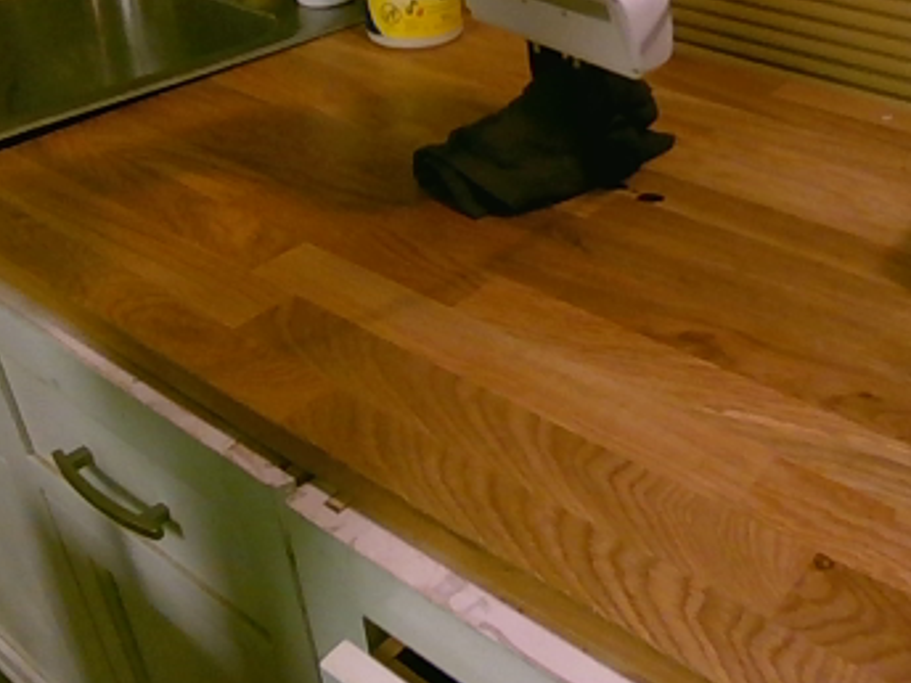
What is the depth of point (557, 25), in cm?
78.5
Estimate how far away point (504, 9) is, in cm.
82.4
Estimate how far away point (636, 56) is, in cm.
73.3
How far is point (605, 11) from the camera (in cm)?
74.3
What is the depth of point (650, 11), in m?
0.724
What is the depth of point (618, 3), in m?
0.715
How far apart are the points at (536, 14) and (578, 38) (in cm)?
4.7
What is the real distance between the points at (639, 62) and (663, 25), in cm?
3.1
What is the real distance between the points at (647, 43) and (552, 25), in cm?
9.5
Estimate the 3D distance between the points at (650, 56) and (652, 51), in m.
0.004
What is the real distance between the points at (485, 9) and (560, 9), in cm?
9.4
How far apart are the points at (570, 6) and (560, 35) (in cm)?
2.8
